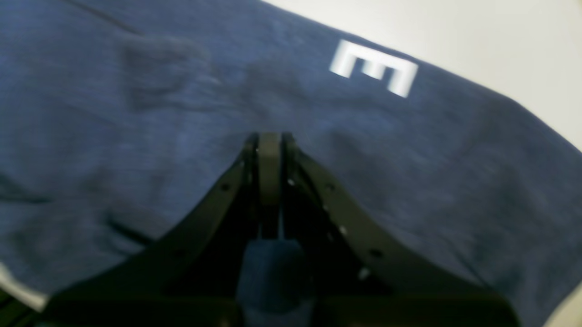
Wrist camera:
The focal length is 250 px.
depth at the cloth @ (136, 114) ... 13.7 cm
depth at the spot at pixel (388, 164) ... 13.2 cm
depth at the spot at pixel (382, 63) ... 12.7 cm
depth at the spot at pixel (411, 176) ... 13.2 cm
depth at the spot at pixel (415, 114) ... 12.9 cm
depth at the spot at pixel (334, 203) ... 7.5 cm
